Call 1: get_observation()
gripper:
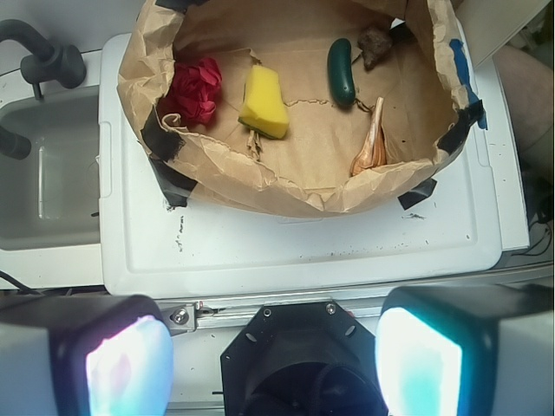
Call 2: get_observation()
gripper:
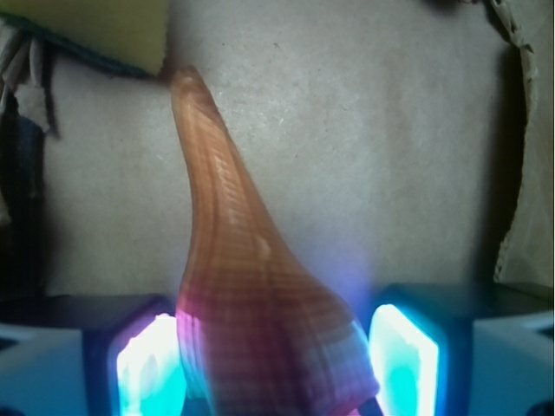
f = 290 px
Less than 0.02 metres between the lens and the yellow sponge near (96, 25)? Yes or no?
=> No.
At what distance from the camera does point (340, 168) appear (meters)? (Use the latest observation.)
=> 0.067
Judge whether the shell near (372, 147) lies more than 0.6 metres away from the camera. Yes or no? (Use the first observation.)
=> No.
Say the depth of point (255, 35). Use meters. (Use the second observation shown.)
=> 0.064
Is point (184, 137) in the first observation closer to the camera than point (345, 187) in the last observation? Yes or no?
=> No.
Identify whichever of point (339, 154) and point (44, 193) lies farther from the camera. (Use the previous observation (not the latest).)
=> point (44, 193)
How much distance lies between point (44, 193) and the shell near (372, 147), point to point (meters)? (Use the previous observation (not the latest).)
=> 0.390
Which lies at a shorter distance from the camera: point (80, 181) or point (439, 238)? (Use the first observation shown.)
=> point (439, 238)
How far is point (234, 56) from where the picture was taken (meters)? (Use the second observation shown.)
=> 0.063
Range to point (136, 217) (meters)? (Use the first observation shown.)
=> 0.295
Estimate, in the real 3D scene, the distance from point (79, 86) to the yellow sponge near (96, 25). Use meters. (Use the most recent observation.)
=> 0.021
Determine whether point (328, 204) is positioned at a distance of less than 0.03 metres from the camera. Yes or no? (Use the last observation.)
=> No.
